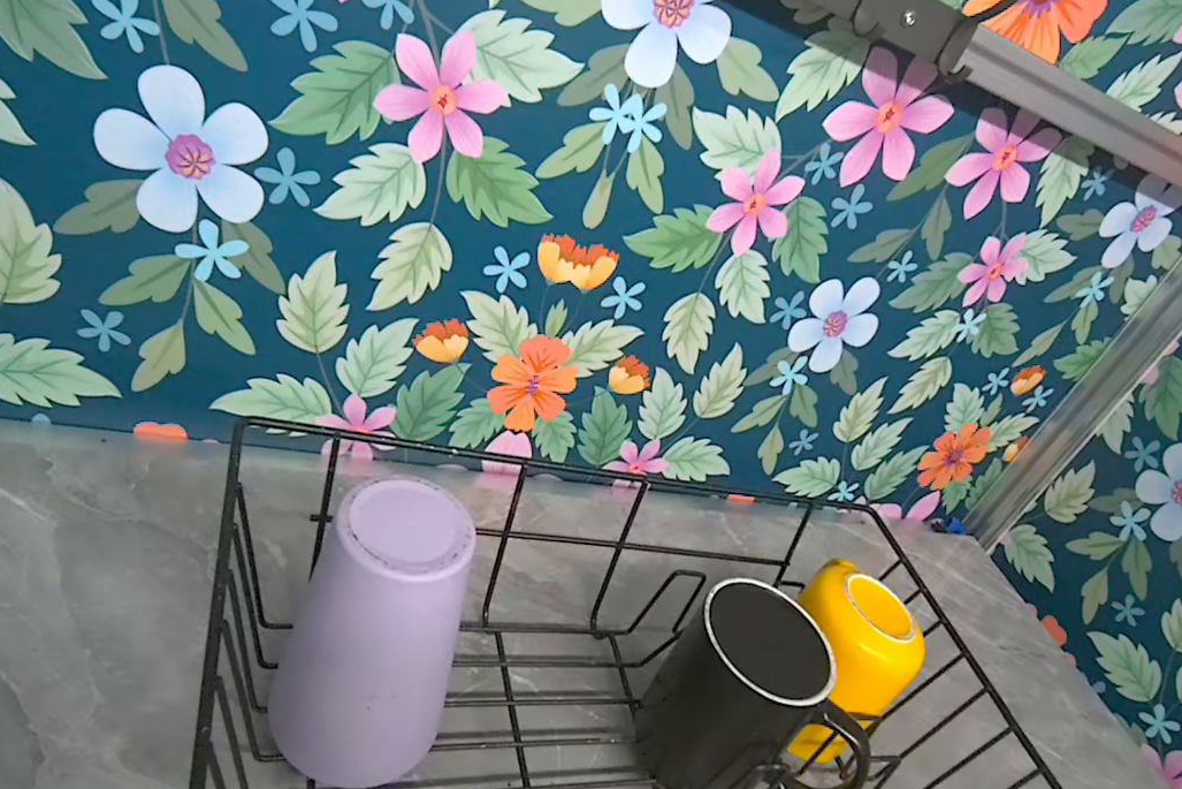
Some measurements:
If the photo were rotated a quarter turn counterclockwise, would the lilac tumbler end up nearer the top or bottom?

bottom

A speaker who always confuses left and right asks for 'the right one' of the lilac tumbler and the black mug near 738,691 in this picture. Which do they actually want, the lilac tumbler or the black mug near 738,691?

the lilac tumbler

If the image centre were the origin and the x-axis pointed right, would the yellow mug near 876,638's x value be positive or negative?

positive

